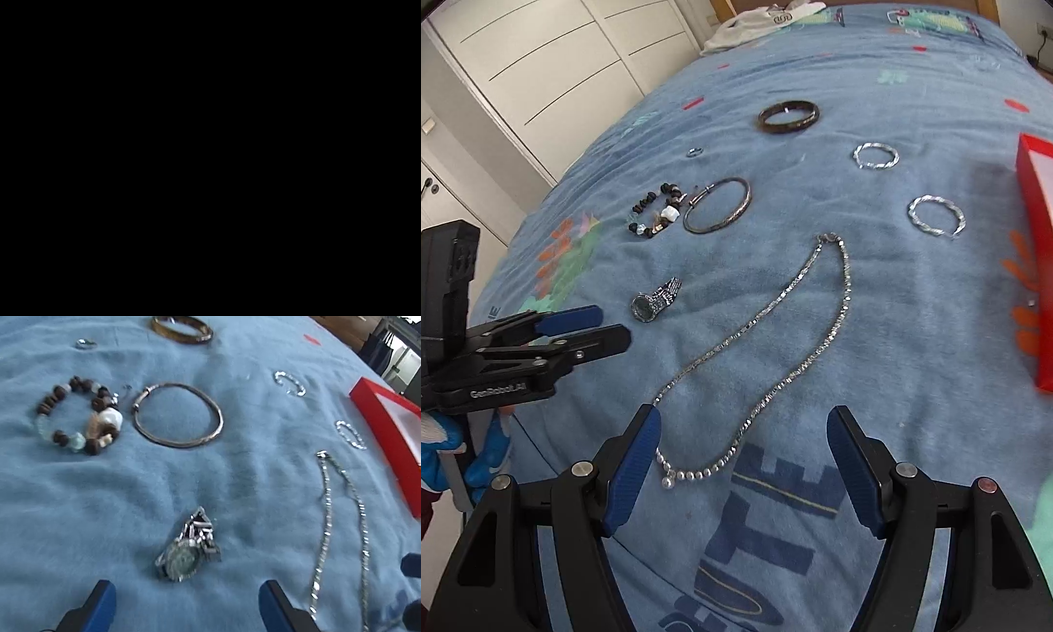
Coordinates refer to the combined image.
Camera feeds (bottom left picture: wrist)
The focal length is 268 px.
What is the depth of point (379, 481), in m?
0.215
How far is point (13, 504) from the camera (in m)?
0.124
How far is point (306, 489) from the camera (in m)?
0.181
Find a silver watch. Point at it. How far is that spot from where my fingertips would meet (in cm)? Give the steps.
Where the fingertips would meet: pixel (187, 583), depth ≈ 13.1 cm
Silver watch: pixel (187, 545), depth ≈ 14.2 cm
Ahead = object depth - fingertip depth = 14.2 - 13.1 = 1.1 cm
Right of the fingertips ≈ 0.0 cm
Down from the fingertips ≈ -1.8 cm
Straight-line distance = √(ahead² + right² + down²) = √(1.1² + 0.0² + (-1.8)²) = 2.1 cm
